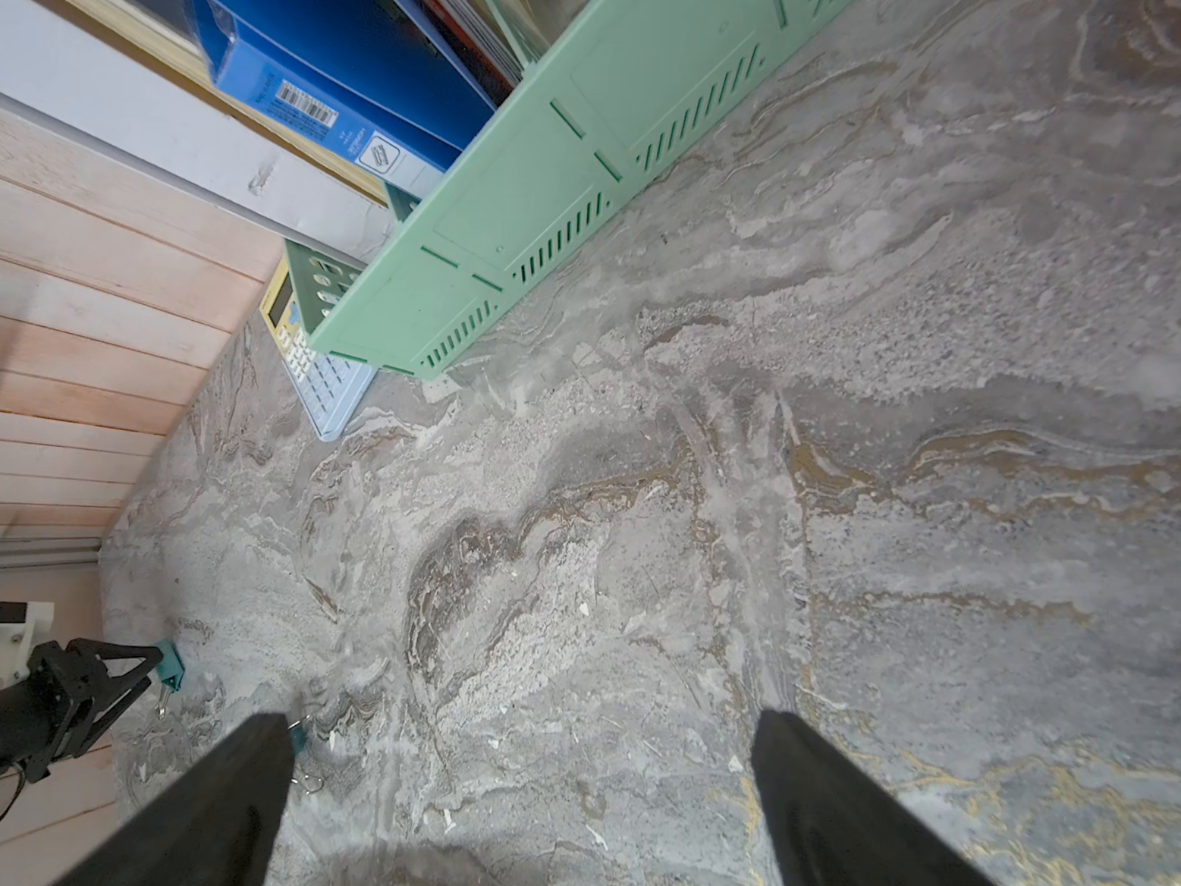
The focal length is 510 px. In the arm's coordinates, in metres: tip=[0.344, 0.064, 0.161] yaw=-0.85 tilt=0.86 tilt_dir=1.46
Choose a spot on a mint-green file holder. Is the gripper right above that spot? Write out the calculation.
Mint-green file holder: at (648, 67)
Where the gripper would land: (750, 618)
Error right in the image ≈ -0.012 m
Error up in the image ≈ 0.200 m
Image right, in the arm's axes = (cos(yaw), sin(yaw)) = (cos(-0.85), sin(-0.85)) = (0.660, -0.751)
Image up, in the arm's axes = (-sin(yaw), cos(yaw)) = (0.751, 0.660)
Move = error right × image right + error up × image up = -0.012 × (0.660, -0.751) + 0.200 × (0.751, 0.660) = (0.142, 0.141) m
Target = tip + move = (0.344, 0.064) + (0.142, 0.141) = (0.486, 0.205) m
Length of the move = √(0.142² + 0.141²) = 0.200 m
Lined up (within 0.02 m)? 0.200 ≥ 0.02, so no
